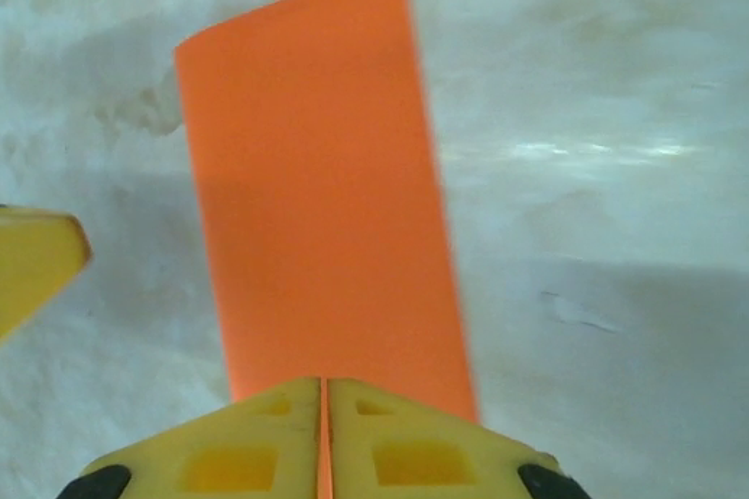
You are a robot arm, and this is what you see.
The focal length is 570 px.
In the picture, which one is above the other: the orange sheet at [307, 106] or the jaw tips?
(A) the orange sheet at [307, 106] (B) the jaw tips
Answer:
(A) the orange sheet at [307, 106]
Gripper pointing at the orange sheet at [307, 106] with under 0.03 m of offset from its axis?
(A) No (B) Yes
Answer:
(B) Yes
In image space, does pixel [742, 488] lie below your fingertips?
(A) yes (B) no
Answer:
(A) yes
